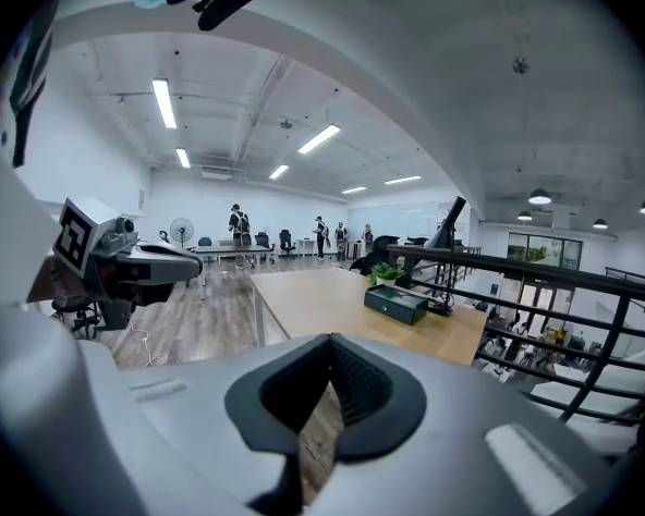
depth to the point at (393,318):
0.62 m
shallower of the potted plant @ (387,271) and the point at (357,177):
the potted plant @ (387,271)
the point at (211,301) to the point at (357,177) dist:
6.20 m
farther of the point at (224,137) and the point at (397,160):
the point at (397,160)
